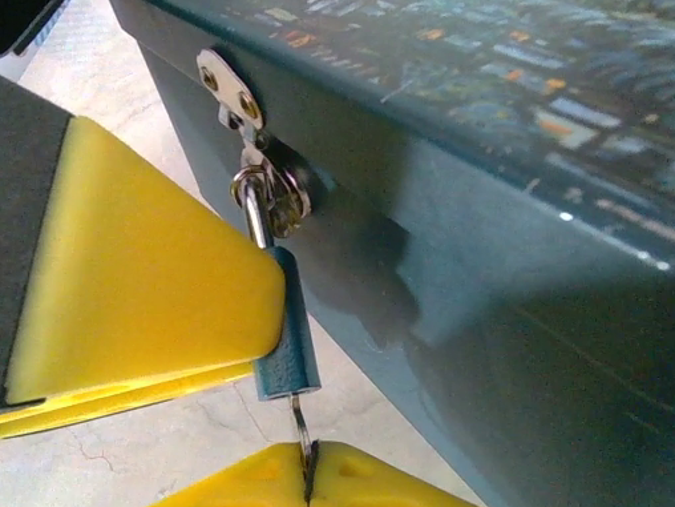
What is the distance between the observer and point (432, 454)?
6.23 inches

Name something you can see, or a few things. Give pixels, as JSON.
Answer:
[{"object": "key", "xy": [300, 427]}]

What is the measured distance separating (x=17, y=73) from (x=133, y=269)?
2.152ft

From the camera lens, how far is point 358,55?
6.8 centimetres

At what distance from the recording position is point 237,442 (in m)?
0.197

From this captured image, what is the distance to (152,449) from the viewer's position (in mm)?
218

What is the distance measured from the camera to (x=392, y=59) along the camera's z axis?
0.065 metres

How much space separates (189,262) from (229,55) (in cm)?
4.1

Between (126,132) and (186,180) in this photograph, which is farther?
(126,132)

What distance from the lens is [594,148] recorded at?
0.154 feet

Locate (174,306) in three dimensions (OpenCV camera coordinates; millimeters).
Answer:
(-21, 7, 66)

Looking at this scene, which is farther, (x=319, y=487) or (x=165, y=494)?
(x=165, y=494)

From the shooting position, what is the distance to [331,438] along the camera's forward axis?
178 mm

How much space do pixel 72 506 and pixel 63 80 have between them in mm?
410

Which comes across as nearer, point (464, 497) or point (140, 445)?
point (464, 497)

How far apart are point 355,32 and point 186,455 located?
7.36 inches

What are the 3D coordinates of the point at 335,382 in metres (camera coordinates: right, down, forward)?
(-0.001, 0.046, 0.186)

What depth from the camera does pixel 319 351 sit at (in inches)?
7.73
